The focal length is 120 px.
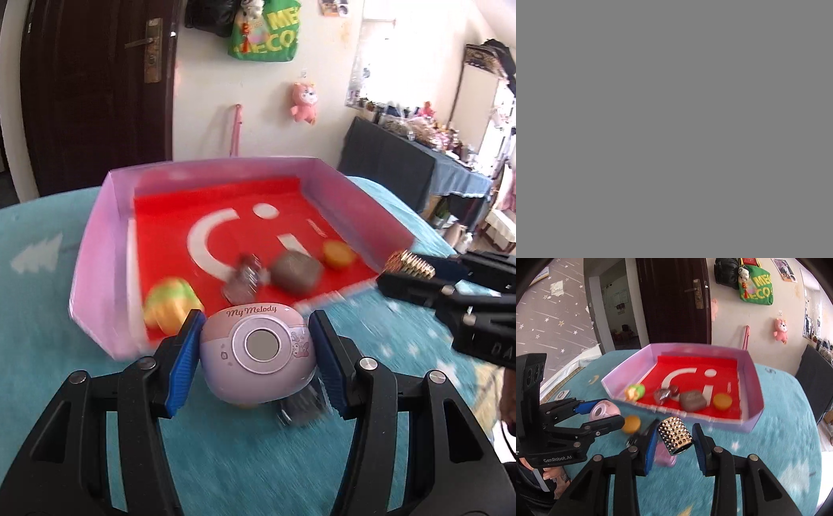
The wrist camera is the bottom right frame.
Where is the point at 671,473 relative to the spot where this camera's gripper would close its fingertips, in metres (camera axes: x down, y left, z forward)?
(0.075, 0.005, 0.020)

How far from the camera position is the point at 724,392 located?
25.7cm

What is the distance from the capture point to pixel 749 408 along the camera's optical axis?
20.7 centimetres

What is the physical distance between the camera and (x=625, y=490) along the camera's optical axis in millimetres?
42

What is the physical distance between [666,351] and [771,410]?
13.28 inches

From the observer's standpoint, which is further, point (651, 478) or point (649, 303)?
point (649, 303)

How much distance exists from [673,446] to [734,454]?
0.404 ft

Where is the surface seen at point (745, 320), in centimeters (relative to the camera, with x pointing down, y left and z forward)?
(-71.6, -67.8, 84.2)

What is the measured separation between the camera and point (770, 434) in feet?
0.54

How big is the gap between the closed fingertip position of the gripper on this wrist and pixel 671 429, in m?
0.03

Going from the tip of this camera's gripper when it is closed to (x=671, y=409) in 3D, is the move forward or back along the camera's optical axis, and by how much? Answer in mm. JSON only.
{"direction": "forward", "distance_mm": 111}

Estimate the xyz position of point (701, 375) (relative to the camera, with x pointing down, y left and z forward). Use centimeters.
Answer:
(-5.5, -7.2, 31.8)

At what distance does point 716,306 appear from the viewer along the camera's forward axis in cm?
87.3

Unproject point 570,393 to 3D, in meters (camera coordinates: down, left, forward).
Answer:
(-0.009, 0.408, 0.349)

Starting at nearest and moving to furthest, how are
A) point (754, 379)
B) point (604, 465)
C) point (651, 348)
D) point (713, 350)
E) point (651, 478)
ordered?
1. point (604, 465)
2. point (651, 478)
3. point (754, 379)
4. point (713, 350)
5. point (651, 348)

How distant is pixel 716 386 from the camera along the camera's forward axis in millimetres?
276

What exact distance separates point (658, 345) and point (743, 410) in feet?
1.01

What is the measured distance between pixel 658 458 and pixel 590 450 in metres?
0.15

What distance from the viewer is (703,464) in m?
0.07

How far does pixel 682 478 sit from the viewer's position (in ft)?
0.46

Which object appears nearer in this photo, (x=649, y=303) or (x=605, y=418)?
(x=605, y=418)

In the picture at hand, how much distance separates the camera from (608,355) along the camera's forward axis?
1.896ft

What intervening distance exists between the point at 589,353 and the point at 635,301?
1010mm

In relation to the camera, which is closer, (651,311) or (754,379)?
(754,379)

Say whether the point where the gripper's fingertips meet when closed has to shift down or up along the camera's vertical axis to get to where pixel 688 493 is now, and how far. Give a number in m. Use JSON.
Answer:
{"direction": "down", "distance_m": 0.094}

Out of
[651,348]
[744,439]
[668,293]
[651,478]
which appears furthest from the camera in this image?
[668,293]

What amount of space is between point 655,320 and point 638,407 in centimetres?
122.0
